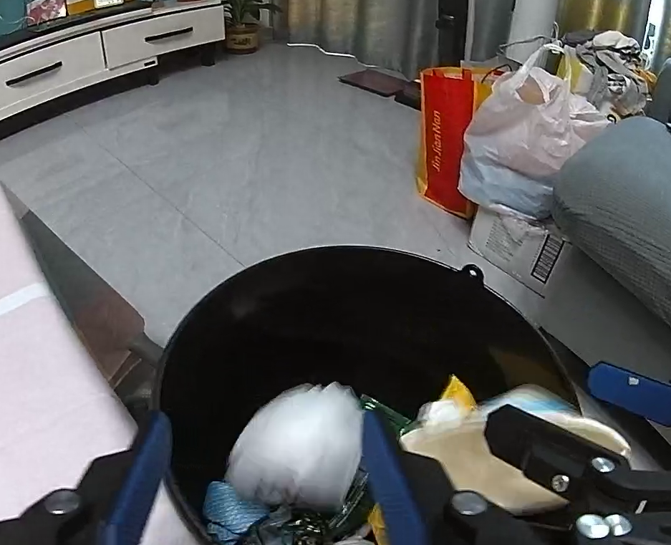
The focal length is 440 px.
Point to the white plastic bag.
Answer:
[295,457]

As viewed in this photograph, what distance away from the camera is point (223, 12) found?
1.781 metres

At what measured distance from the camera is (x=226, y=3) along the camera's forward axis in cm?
196.2

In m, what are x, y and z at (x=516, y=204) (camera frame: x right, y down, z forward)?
(0.384, -0.146, 0.866)

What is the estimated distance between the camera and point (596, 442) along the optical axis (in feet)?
0.374

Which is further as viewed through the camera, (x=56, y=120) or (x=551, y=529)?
(x=56, y=120)

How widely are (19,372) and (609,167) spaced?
726 mm

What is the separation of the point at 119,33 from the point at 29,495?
1.858 metres

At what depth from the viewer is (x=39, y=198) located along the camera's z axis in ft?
3.413

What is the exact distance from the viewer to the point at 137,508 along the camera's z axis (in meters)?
0.076

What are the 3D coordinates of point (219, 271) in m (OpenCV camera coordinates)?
(-0.237, -0.004, 0.883)

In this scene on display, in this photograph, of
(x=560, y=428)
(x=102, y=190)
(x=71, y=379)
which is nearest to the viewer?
(x=560, y=428)

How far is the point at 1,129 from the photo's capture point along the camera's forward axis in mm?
1292

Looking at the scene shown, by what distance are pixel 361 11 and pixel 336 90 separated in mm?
628

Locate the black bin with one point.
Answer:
(517, 307)

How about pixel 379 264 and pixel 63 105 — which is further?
pixel 63 105

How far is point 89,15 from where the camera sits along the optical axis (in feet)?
4.468

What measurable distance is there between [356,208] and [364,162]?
25.1cm

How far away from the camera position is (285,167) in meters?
1.221
